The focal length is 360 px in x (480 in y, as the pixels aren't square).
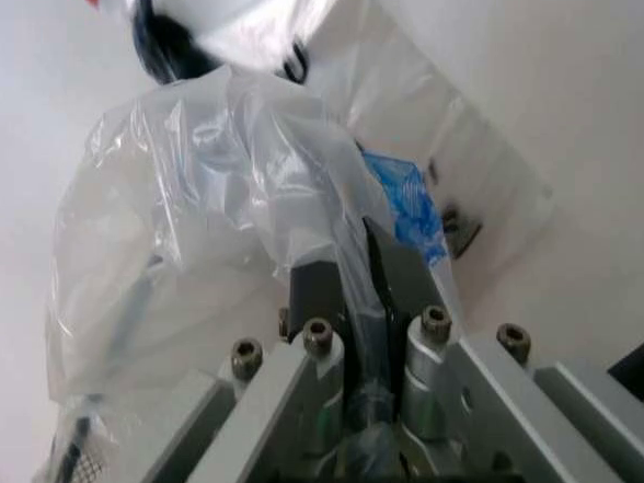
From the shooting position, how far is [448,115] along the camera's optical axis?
33.3cm

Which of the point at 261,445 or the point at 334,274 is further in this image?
the point at 334,274

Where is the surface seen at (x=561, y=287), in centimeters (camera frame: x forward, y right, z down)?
(39.3, 26.0, 3.7)

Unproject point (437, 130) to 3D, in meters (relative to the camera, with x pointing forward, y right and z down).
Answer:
(0.336, 0.108, -0.078)

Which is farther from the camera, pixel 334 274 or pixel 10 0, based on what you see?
pixel 10 0

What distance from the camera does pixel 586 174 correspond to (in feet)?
1.15

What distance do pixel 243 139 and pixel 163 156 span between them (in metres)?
0.04

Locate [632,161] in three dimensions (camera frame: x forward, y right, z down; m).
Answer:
(0.341, 0.292, -0.057)

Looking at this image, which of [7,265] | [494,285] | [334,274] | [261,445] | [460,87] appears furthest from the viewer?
[7,265]

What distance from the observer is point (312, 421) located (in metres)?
0.08

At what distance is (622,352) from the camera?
1.354 feet

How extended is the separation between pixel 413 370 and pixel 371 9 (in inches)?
10.97

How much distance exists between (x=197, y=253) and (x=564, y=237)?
0.38m

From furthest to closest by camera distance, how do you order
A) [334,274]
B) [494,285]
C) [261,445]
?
[494,285]
[334,274]
[261,445]

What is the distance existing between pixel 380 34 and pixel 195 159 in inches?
9.15

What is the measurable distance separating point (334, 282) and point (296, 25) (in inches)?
10.16

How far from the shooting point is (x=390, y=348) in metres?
0.10

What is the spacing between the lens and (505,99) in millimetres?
333

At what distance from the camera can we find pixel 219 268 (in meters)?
0.15

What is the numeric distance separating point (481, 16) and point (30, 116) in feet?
1.59

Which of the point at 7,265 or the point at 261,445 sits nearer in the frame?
the point at 261,445

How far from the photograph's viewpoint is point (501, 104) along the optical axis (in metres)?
0.34

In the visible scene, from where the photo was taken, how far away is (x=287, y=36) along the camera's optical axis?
1.037 feet
